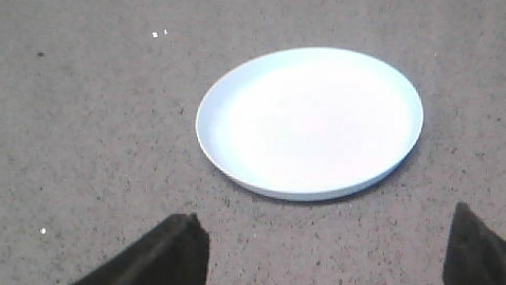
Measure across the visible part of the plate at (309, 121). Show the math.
Real span ≈ 18.1 cm
Edge pixels: (195, 124), (422, 124)
Apparent span = 422 - 195 = 227 px
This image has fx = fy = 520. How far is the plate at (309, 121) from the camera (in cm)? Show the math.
Depth = focal length * real span / apparent span = 520 * 18.1 / 227 = 41.5 cm
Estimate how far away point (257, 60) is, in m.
0.48
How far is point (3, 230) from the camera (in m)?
0.37
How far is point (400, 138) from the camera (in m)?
0.42
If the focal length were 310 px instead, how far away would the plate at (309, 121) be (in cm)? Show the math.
Depth = focal length * real span / apparent span = 310 * 18.1 / 227 = 24.7 cm
